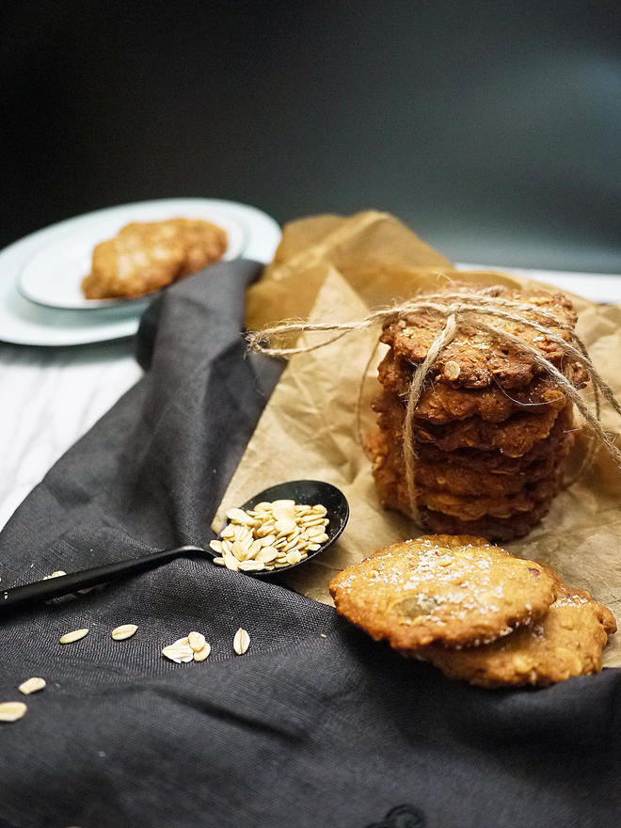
Q: the stack of cookie located at x=476, y=421, width
A: Roughly 2.7 in.
Q: What is the length of the single cookie lying flat located at x=441, y=593 at its widest or tallest, whichever is longer?
A: around 2.8 in
Q: Tell me how far into the scene the single cookie lying flat located at x=441, y=593 sits, measured from the camera.
A: Roughly 13.7 in.
